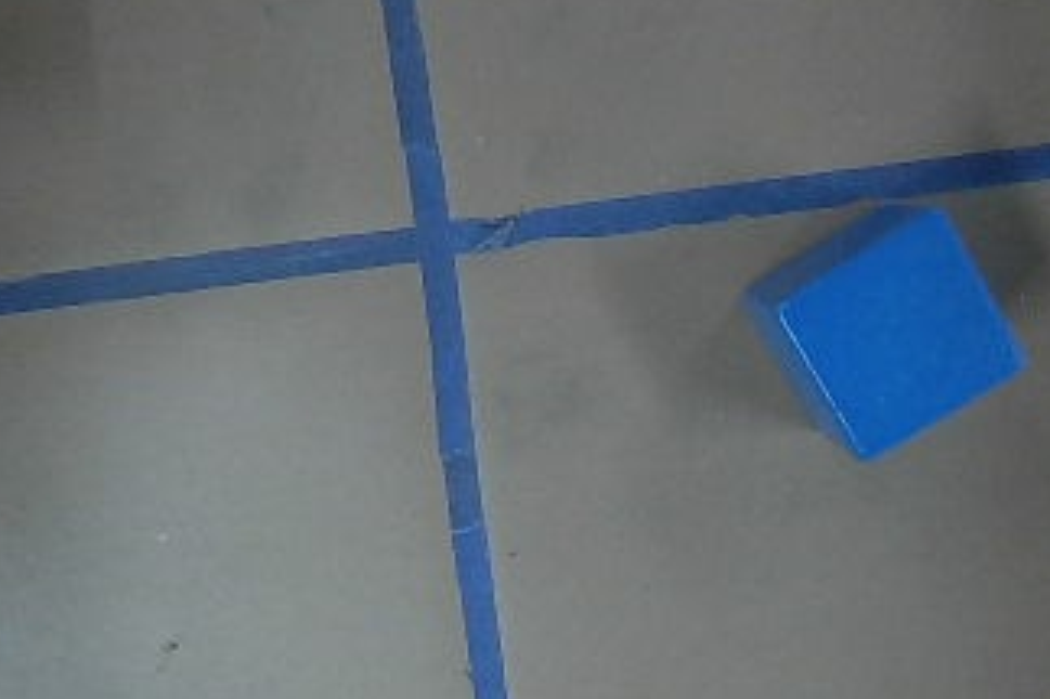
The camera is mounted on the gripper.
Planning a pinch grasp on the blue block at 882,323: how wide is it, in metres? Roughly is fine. The blue block at 882,323: about 0.05 metres.
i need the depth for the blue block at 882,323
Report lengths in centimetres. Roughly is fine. Roughly 39 centimetres.
